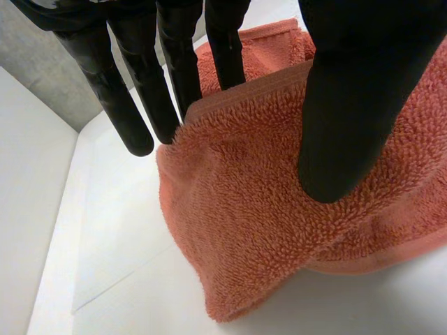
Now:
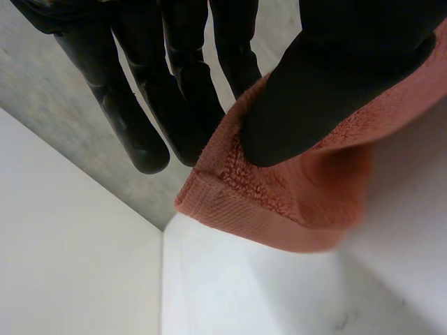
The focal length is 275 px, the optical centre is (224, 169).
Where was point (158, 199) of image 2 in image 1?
[75, 94]
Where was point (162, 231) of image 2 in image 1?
[78, 132]
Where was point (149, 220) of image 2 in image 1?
[62, 118]
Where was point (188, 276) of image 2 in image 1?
[94, 179]
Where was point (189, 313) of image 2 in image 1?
[86, 215]
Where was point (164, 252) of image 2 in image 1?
[75, 153]
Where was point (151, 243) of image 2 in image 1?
[59, 142]
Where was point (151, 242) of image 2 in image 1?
[60, 141]
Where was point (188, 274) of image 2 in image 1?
[94, 177]
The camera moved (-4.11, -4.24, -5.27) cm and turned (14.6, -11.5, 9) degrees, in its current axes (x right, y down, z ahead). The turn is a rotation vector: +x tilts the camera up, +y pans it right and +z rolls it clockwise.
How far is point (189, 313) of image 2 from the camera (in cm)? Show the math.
Same point in image 1: (86, 215)
Lens distortion: small
With the camera's turn undone = (86, 215) rotated by (-14.6, 11.5, -9) degrees = (155, 303)
Disparity in x = 155 − 189 = -34 px
Pixels from centre = 155 − 224 = -69 px
Depth = (focal length × move right − pixels from centre × move ahead) ÷ disparity = (275 × (-4.11) − (-69) × (-5.27)) ÷ (-34) = (-1130.25 − 363.63) ÷ (-34) = -1493.88 ÷ (-34) = 43.9 cm
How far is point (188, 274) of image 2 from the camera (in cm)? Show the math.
Same point in image 1: (94, 177)
Lens distortion: small
With the camera's turn undone = (94, 177) rotated by (-14.6, 11.5, -9) degrees = (160, 262)
Disparity in x = 160 − 188 = -28 px
Pixels from centre = 160 − 224 = -64 px
Depth = (focal length × move right − pixels from centre × move ahead) ÷ disparity = (275 × (-4.11) − (-64) × (-5.27)) ÷ (-28) = (-1130.25 − 337.28) ÷ (-28) = -1467.53 ÷ (-28) = 52.4 cm
